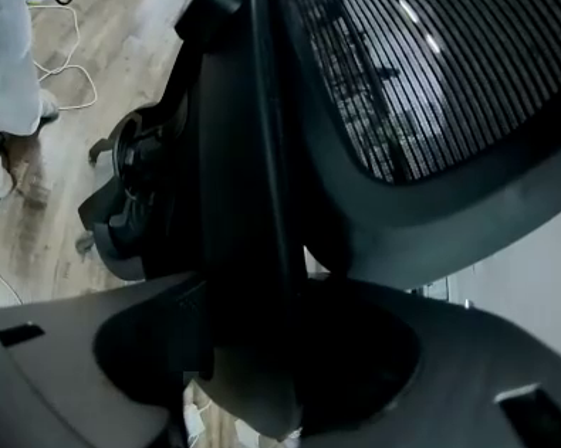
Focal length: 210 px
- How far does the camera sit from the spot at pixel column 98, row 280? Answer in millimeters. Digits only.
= 715
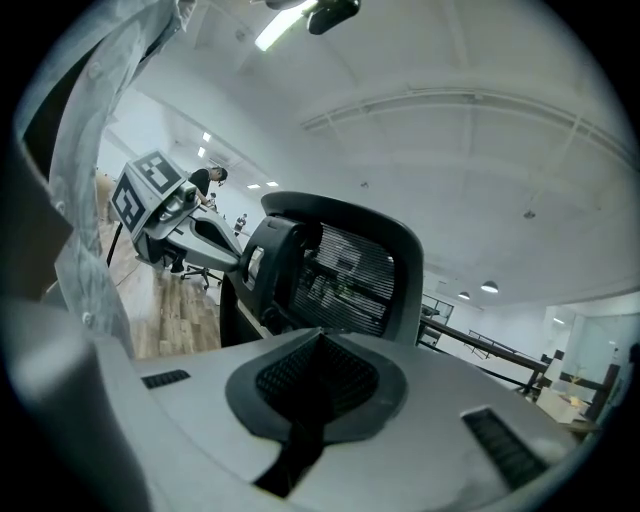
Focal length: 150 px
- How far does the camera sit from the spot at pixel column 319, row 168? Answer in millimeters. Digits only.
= 3026
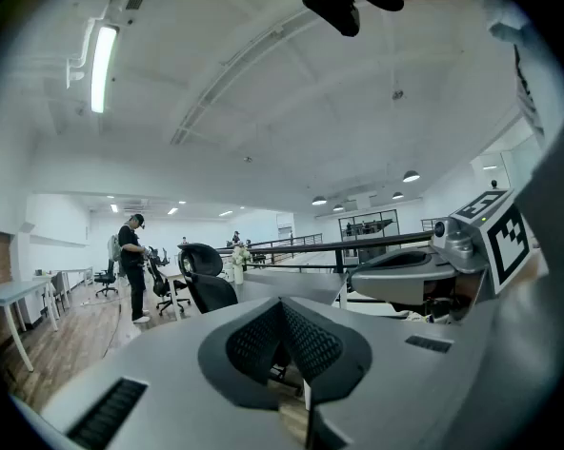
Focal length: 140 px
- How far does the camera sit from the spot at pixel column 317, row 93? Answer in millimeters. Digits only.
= 1985
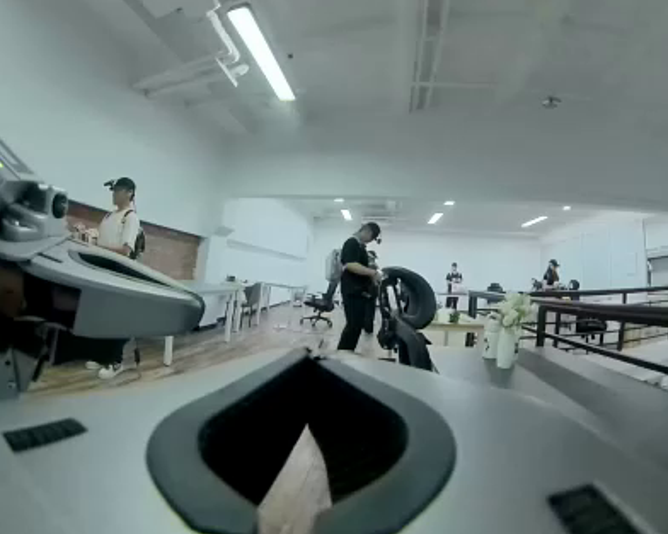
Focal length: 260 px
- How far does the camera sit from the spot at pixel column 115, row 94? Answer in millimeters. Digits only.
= 1566
